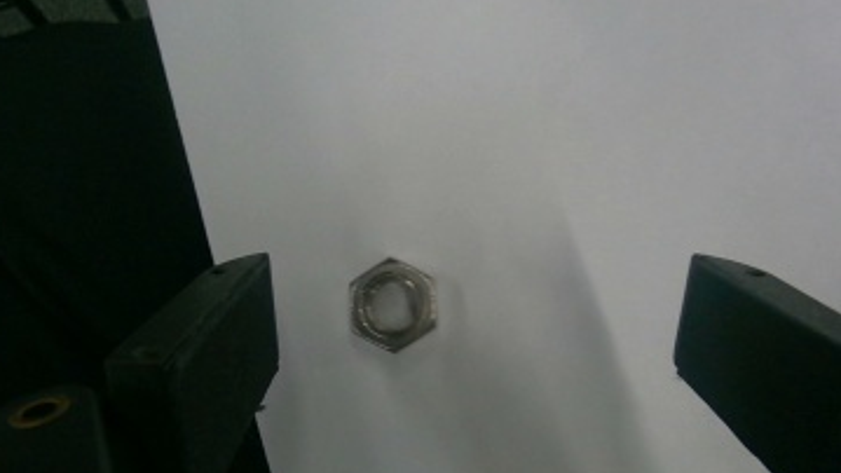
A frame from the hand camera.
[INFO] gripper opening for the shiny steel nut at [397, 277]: 20 millimetres
